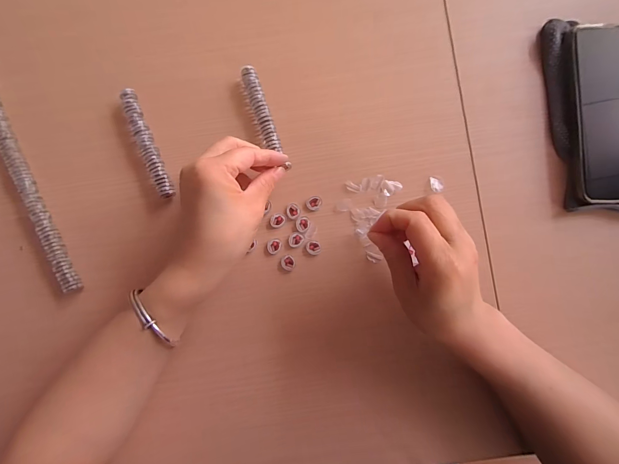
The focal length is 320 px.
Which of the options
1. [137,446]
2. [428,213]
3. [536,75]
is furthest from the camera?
[536,75]

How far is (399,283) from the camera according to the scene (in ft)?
0.786

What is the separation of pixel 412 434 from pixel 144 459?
24.2 cm

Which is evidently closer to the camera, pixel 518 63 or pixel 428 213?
pixel 428 213

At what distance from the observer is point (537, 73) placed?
309 millimetres

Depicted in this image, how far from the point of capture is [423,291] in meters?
0.222

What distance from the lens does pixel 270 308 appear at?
29.8 cm

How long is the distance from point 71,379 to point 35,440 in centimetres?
4.2

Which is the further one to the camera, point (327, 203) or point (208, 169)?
point (327, 203)

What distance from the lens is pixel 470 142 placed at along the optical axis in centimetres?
30.6

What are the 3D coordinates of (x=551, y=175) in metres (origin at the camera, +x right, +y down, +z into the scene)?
(0.230, -0.054, 0.303)

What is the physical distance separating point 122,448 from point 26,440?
0.076 metres

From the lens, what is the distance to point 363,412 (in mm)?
297

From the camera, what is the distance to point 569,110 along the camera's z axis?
11.54 inches

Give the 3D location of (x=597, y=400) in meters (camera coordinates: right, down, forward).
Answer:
(0.219, 0.128, 0.242)

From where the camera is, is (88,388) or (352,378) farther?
(352,378)

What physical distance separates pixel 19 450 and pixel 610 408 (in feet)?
1.416

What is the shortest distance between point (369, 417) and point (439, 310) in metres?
0.146

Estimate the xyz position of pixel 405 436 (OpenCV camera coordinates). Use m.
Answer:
(0.087, 0.186, 0.288)

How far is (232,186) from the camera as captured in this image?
238mm

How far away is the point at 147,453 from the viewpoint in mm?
286

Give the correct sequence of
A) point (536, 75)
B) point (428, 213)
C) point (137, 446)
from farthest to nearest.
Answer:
point (536, 75) → point (137, 446) → point (428, 213)

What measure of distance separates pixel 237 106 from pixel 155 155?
9.2 cm
